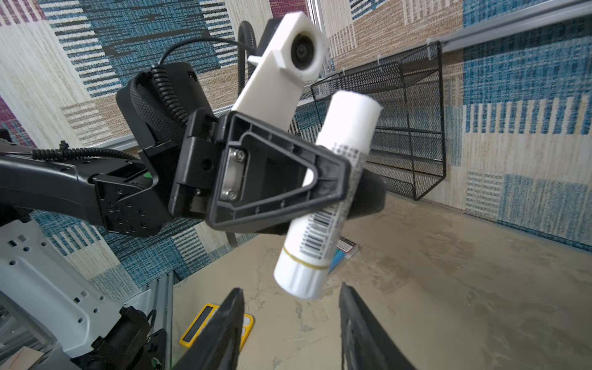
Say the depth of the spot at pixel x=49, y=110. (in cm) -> approx. 47.4 cm
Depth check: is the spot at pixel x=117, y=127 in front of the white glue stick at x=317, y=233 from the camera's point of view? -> no
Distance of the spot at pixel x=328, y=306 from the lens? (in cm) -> approx. 41.6 cm
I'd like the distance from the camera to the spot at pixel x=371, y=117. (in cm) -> approx. 9.2 cm
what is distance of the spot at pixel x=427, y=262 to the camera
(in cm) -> approx. 43.8 cm
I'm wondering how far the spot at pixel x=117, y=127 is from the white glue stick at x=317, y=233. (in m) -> approx. 0.660 m
